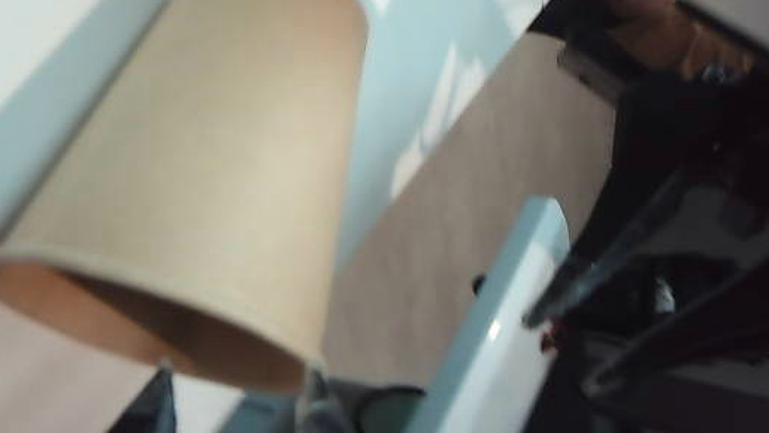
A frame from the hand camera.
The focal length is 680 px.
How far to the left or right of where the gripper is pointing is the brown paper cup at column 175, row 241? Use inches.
0.6 inches left
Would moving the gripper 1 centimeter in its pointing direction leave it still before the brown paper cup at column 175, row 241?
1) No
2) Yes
2
